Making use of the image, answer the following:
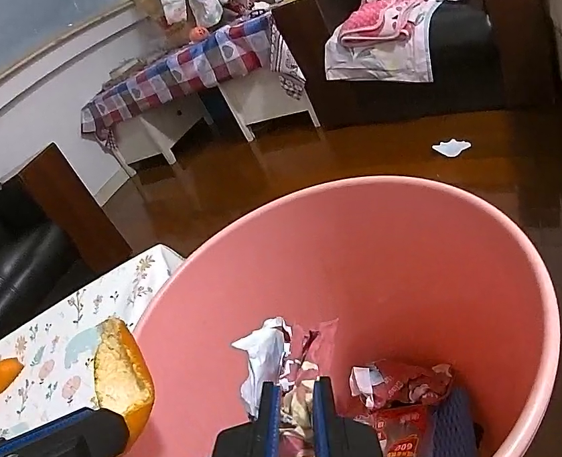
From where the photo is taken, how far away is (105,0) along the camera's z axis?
2.146 m

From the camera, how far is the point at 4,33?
5.294 ft

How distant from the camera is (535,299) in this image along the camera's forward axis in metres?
0.141

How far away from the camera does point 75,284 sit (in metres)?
1.244

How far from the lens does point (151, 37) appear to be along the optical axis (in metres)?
2.418

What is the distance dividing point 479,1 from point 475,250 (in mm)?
1330

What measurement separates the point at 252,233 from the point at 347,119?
1.343 meters

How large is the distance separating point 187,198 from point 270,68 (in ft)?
2.064

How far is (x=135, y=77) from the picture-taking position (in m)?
1.783

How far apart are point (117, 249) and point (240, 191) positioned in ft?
1.632

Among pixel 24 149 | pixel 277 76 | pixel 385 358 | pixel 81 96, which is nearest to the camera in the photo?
pixel 385 358

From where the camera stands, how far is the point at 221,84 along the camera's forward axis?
66.92 inches

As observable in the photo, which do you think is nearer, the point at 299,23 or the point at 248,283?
the point at 248,283

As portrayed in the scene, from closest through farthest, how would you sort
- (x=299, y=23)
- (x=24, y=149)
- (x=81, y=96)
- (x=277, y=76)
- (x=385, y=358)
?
(x=385, y=358)
(x=299, y=23)
(x=277, y=76)
(x=24, y=149)
(x=81, y=96)

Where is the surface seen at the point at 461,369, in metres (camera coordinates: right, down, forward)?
(0.138, 0.104, 0.281)

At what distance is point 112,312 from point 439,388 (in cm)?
27.5

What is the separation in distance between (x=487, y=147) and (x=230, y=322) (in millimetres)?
1071

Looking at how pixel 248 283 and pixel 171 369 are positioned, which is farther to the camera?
pixel 248 283

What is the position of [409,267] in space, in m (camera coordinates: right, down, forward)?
(0.083, 0.024, 0.258)

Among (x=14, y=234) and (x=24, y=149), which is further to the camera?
(x=24, y=149)

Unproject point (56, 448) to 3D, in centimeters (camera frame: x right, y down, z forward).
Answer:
(-7.3, 6.7, 10.4)

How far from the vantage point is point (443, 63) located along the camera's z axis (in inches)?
46.15

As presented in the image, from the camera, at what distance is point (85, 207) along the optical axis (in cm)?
130.1
